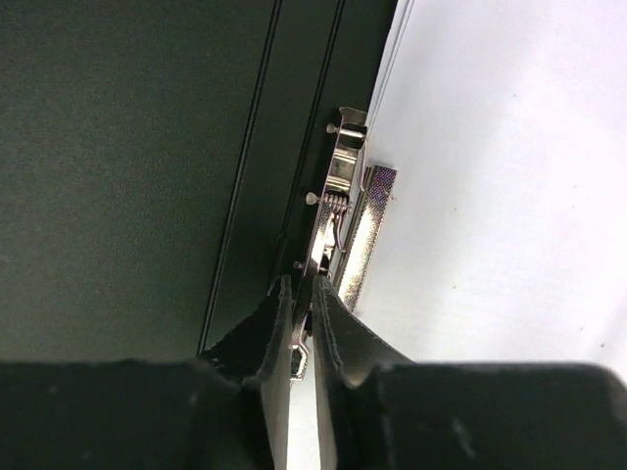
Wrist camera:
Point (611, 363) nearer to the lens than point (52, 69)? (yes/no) no
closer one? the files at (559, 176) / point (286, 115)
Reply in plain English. Point (286, 115) sits closer.
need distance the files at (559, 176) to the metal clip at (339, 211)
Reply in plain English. About 9.4 centimeters, straight-line.
